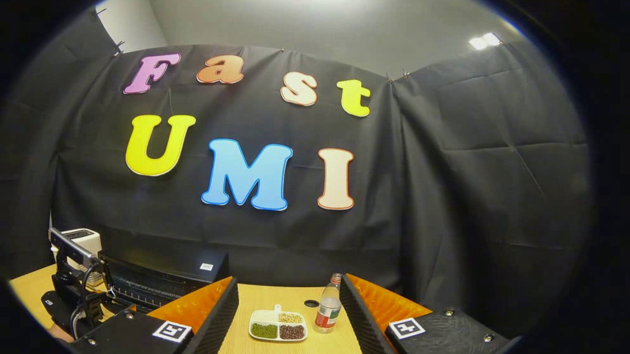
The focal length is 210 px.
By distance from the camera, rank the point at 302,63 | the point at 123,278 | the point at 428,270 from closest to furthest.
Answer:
the point at 123,278 → the point at 428,270 → the point at 302,63

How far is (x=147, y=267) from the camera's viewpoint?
0.30 metres

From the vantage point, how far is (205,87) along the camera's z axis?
796mm

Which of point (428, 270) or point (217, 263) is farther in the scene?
point (428, 270)

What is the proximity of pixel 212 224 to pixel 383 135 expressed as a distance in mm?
948

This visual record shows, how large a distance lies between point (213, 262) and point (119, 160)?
735mm

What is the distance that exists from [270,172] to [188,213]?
0.39m

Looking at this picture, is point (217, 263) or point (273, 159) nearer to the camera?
point (217, 263)

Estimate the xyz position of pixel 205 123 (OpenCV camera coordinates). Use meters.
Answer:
(-0.467, -0.276, 0.771)

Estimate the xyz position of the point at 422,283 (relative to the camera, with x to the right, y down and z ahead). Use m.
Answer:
(0.518, 0.528, 0.723)

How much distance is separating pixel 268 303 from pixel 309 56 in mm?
1377

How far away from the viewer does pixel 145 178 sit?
2.156 ft

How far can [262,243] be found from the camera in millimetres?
754

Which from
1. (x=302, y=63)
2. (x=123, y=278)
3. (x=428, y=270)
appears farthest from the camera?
(x=302, y=63)

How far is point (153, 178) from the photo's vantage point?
67.0cm

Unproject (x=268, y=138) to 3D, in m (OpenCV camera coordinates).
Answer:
(-0.192, -0.189, 0.838)

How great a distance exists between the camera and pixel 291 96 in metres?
0.91

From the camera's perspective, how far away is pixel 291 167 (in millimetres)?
842

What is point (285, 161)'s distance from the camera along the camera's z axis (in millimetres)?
837

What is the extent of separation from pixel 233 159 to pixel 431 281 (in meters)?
1.07

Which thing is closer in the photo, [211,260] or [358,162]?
[211,260]

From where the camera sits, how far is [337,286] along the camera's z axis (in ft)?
1.41

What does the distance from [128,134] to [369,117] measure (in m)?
1.21
